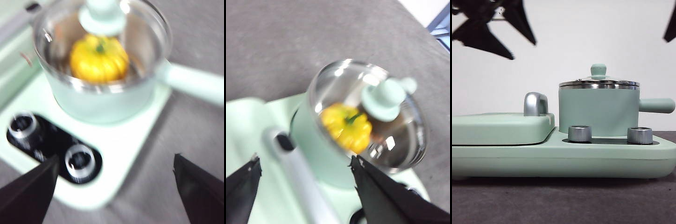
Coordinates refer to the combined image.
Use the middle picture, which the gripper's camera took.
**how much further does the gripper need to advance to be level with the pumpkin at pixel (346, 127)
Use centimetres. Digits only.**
15.0

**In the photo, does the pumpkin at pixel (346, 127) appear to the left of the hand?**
no

